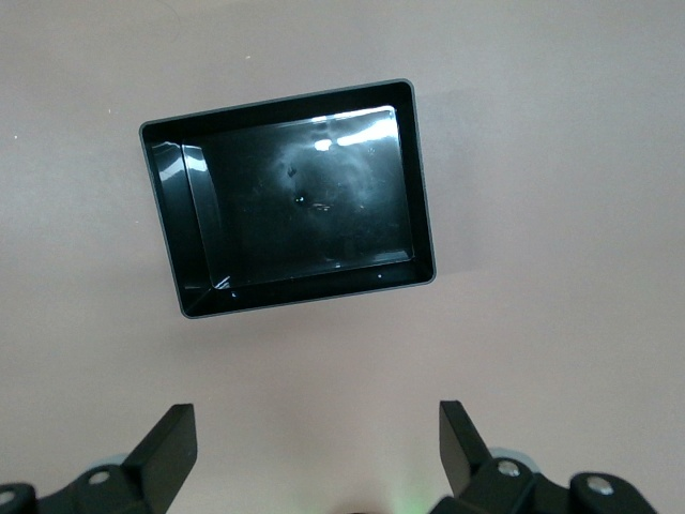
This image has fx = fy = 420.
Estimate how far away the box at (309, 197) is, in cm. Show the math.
Physical size ≈ 32.3 cm
Endpoints: (161, 220), (422, 180)
Size in the image = sqrt((422 - 161)^2 + (220 - 180)^2) = 264 px
Distance = focal length * physical size / size in the image = 420 * 32.3 / 264 = 51.4 cm
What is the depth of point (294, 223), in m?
0.592
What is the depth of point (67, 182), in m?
0.585
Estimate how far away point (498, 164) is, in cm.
57.1
